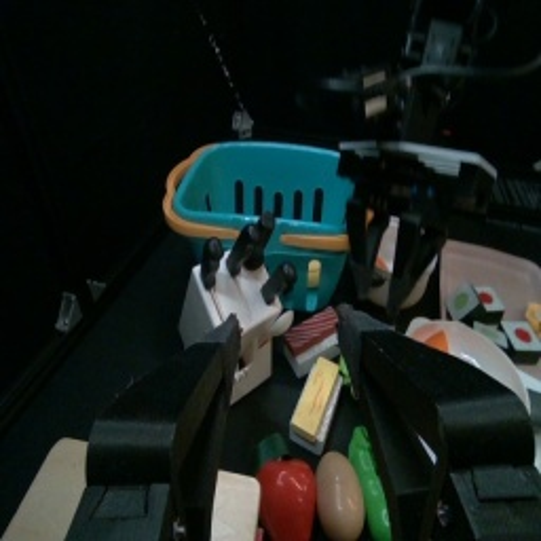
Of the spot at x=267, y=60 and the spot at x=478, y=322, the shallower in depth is the spot at x=478, y=322.
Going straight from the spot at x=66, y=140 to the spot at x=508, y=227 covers 30 inches.
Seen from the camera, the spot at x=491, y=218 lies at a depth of 26 inches.
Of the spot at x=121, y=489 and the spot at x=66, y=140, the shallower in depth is the spot at x=121, y=489.
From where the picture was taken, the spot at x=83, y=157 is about 17 inches away.
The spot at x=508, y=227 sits 25 inches from the camera.
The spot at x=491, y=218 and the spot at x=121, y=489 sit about 30 inches from each other.
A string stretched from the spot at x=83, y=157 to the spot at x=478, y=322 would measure 22 inches.
